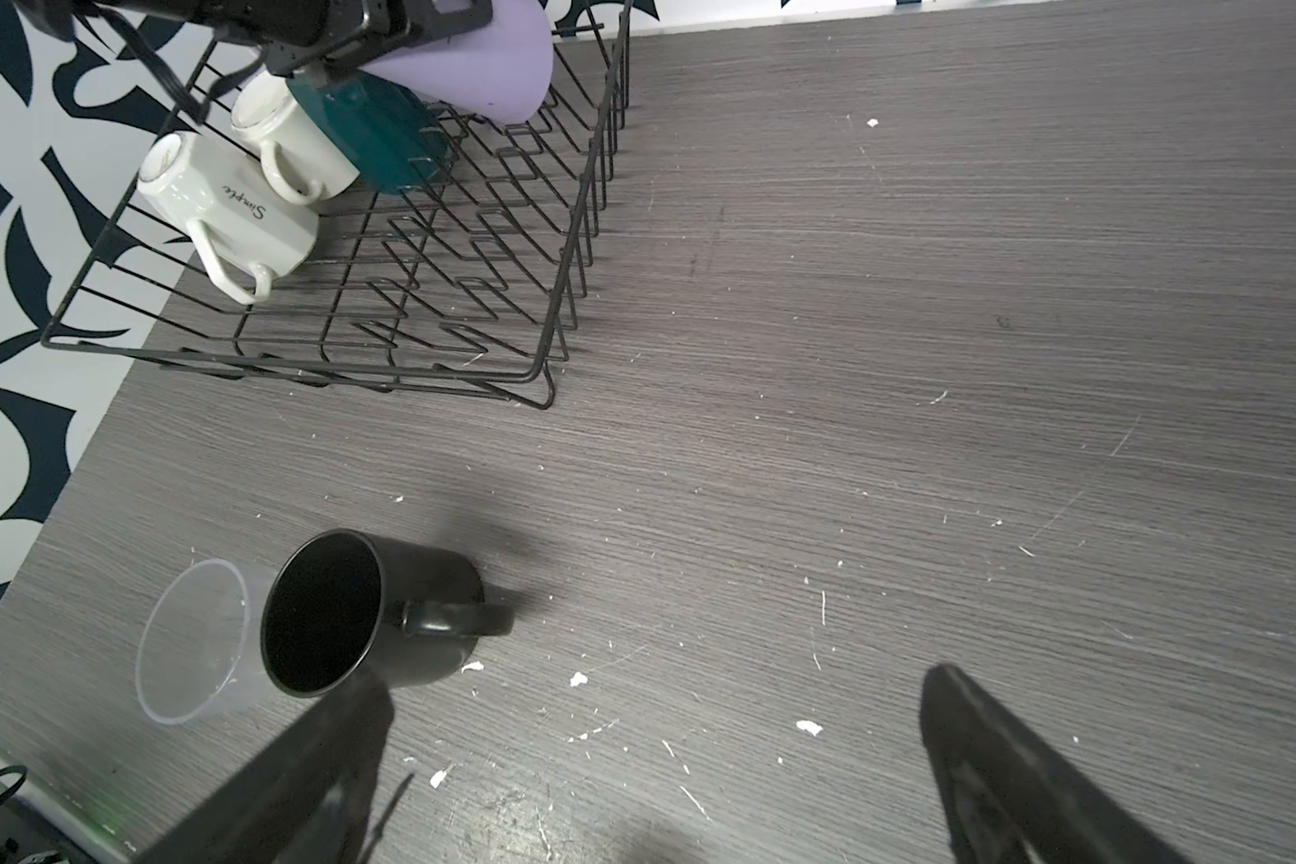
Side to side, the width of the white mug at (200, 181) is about 7.7 cm.
